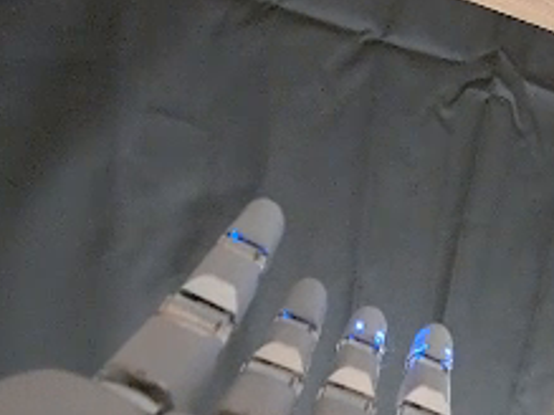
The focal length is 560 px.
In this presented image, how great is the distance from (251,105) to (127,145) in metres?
0.095

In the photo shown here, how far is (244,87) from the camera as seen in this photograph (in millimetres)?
460

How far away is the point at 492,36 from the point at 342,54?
5.44 inches

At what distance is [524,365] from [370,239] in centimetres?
20.2

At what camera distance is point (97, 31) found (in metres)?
0.446

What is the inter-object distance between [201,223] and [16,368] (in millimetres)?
167

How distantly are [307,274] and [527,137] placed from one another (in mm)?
237

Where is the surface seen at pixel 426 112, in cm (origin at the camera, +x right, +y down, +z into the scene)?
(13.1, -7.4, 48.5)

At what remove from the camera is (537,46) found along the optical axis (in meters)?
0.503

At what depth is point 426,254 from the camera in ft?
1.595

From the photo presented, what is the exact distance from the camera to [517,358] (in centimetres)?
50.4

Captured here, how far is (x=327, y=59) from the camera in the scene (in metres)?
0.471

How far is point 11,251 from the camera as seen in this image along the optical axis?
0.443 metres

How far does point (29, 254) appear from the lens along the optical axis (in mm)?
444

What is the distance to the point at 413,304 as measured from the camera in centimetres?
48.5

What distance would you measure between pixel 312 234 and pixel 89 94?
7.22 inches

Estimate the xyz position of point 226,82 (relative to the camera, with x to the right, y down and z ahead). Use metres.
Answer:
(-0.033, -0.084, 0.458)

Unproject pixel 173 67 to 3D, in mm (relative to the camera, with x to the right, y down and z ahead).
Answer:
(-70, -90, 453)
